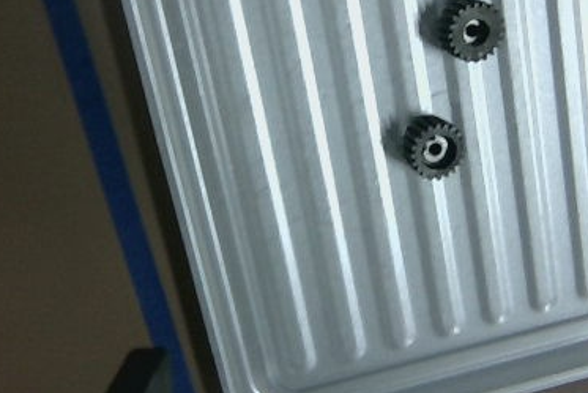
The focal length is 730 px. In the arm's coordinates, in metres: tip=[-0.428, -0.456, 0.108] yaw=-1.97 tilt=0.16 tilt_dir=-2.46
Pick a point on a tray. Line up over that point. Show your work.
Tray: pixel (237, 111)
Going straight down, the gripper lands at: (321, 193)
Gap right in the image ≈ -0.030 m
Gap up in the image ≈ 0.033 m
Image right, in the arm's axes = (cos(yaw), sin(yaw)) = (cos(-1.97), sin(-1.97)) = (-0.389, -0.921)
Image up, in the arm's axes = (-sin(yaw), cos(yaw)) = (0.921, -0.389)
Move = gap right × image right + gap up × image up = -0.030 × (-0.389, -0.921) + 0.033 × (0.921, -0.389) = (0.042, 0.015) m
Goal = tip + move = (-0.428, -0.456) + (0.042, 0.015) = (-0.386, -0.441) m
Distance to move = √(0.042² + 0.015²) = 0.045 m
Already lined up (within 0.02 m)? 0.045 ≥ 0.02, so no
